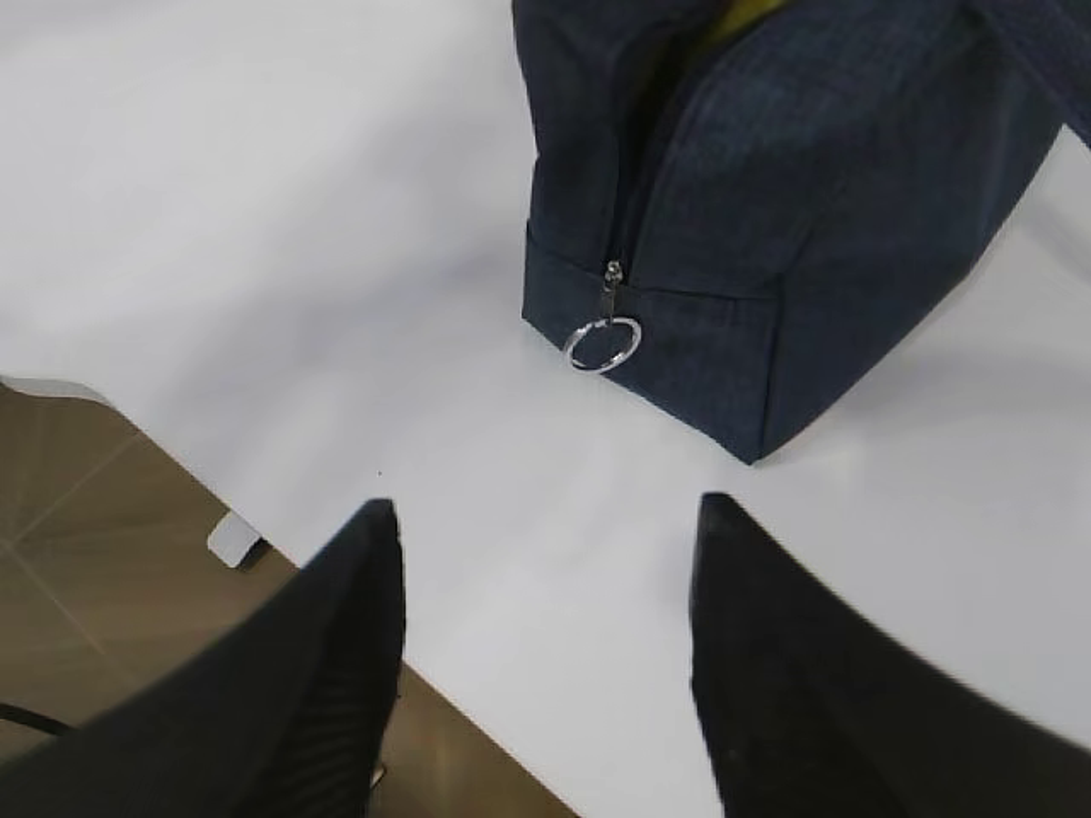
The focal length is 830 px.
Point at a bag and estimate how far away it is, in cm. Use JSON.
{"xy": [756, 213], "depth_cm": 23.6}
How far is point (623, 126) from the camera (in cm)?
24.1
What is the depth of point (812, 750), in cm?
7.1
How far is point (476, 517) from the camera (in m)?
0.344
